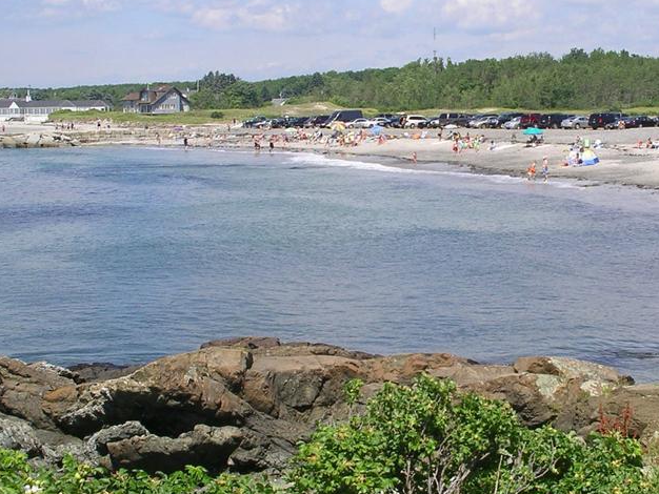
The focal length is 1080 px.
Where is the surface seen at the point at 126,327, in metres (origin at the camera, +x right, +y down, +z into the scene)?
(-4.83, 1.92, 26.67)

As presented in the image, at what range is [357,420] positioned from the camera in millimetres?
8711

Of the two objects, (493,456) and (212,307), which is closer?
(493,456)

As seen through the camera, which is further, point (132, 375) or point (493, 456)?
point (132, 375)

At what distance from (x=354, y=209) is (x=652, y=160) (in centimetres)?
2659

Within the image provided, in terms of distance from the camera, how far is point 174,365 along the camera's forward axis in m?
15.8

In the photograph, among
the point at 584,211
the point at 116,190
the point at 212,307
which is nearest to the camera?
the point at 212,307

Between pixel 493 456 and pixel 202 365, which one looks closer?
pixel 493 456

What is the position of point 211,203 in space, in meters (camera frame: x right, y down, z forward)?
(-6.43, -2.41, 60.01)

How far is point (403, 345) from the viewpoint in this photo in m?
23.8

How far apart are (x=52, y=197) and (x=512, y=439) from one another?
6104cm

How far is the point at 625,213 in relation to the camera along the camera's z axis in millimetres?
47627

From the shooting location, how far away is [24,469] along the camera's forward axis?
622 cm

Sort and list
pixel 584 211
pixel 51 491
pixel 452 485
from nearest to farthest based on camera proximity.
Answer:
pixel 51 491 → pixel 452 485 → pixel 584 211

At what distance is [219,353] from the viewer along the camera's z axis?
16214 millimetres

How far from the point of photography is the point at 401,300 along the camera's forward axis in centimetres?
2955

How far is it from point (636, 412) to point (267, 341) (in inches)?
348

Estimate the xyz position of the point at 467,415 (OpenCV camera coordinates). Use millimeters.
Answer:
(1104, 1347, 8586)

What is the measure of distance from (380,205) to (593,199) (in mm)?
11001

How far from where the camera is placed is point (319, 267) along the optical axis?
36003 millimetres

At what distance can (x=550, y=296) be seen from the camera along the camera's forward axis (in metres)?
28.9

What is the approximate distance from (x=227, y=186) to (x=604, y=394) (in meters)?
57.8

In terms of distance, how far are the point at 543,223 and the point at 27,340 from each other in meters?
25.7
